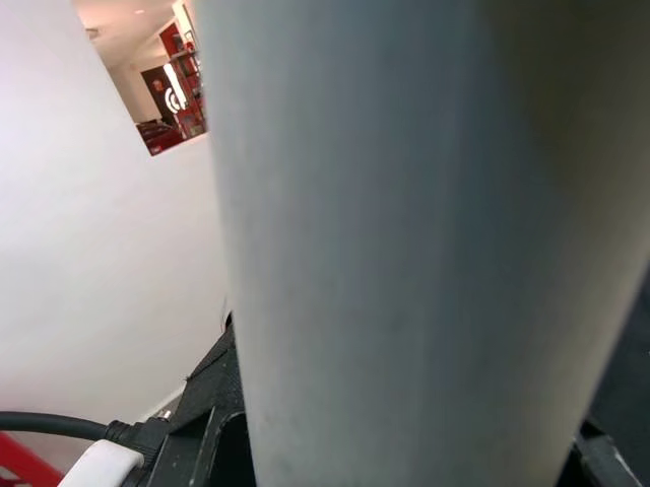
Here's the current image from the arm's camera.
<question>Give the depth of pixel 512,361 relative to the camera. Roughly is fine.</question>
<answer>2 inches from the camera.</answer>
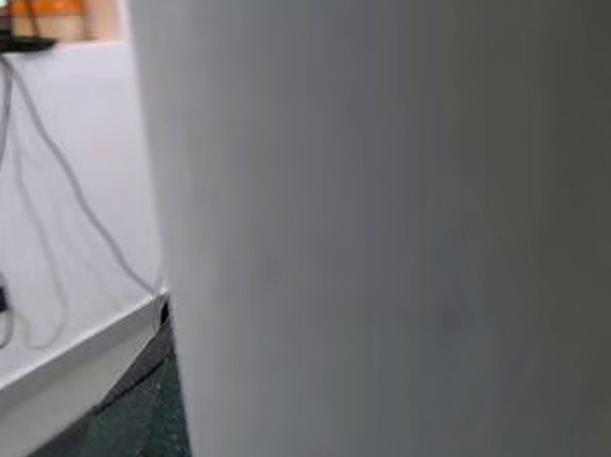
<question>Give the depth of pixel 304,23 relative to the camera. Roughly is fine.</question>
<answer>2 inches from the camera.</answer>
